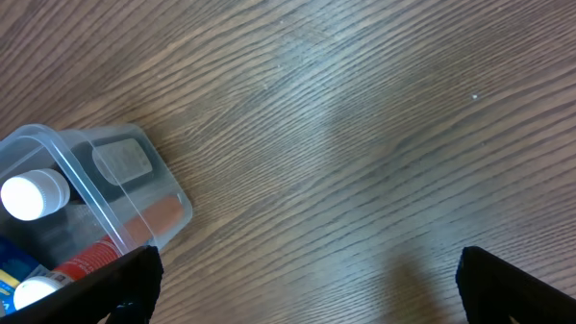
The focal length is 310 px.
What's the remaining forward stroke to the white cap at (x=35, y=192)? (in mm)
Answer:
The white cap at (x=35, y=192): 92 mm.
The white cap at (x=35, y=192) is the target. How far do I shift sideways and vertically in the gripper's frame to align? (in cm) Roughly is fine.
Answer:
The gripper should go 17 cm left and 3 cm down.
